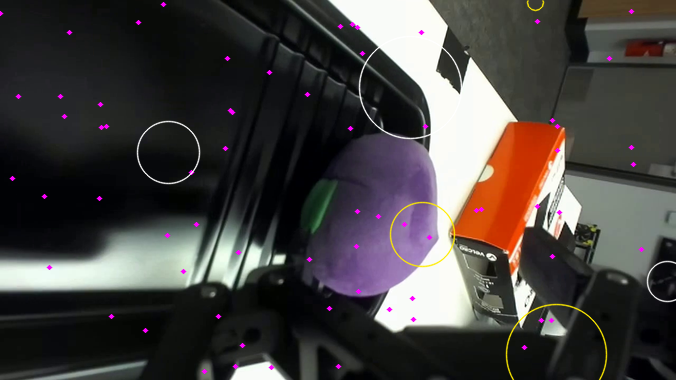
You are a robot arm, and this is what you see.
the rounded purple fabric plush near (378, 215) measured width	2.7 inches
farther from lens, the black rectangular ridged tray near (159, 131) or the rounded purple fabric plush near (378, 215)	The rounded purple fabric plush
